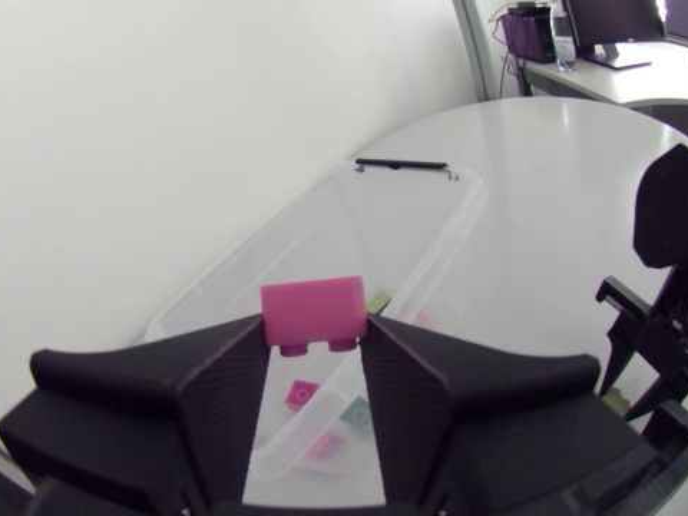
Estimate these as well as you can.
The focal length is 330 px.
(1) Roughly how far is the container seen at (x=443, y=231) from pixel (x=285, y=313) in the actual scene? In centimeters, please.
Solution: 15.1 centimeters
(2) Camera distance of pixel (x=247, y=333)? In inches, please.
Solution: 3.1 inches
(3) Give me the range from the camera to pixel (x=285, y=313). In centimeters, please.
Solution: 10.1 centimeters
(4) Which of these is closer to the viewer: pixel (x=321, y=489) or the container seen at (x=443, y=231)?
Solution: the container seen at (x=443, y=231)
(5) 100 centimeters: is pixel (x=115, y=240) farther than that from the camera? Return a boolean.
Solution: false
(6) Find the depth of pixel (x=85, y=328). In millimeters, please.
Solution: 452 millimeters
